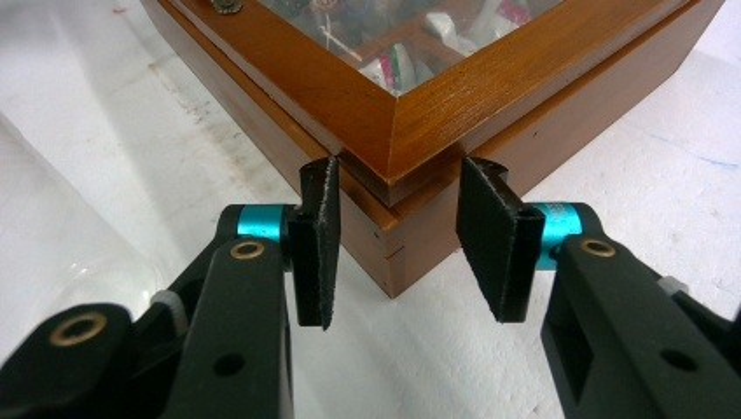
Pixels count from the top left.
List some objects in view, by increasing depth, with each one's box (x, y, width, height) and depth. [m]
- brown wooden box: [143, 0, 579, 297], 0.104 m
- clear plastic container: [0, 113, 163, 250], 0.165 m

